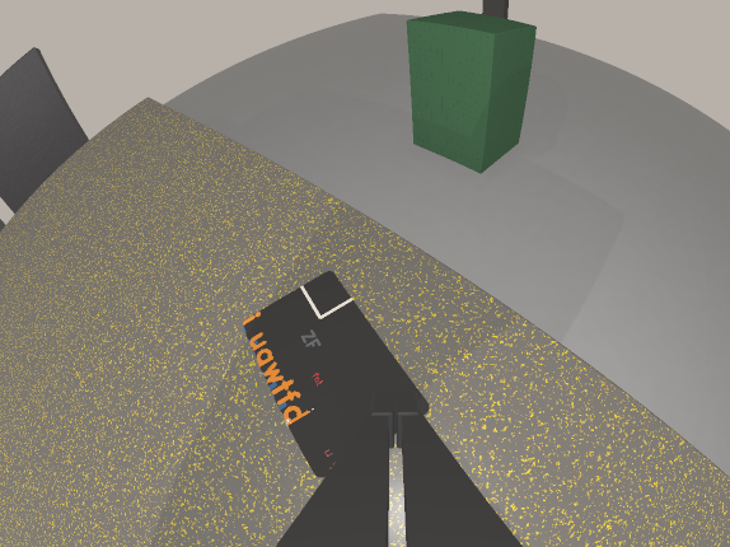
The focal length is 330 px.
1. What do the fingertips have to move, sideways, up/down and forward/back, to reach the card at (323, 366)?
About 0.031 m left, 0.004 m up and 0.027 m forward.
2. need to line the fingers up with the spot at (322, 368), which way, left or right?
The spot at (322, 368)? left.
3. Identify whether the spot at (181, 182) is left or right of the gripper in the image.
The spot at (181, 182)? left.
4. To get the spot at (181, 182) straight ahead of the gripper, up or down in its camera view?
I'd say up.
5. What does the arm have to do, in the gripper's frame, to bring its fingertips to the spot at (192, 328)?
I'd say 0.109 m left, 0.014 m up and 0.046 m forward.
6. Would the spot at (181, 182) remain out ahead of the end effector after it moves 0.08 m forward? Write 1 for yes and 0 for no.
1
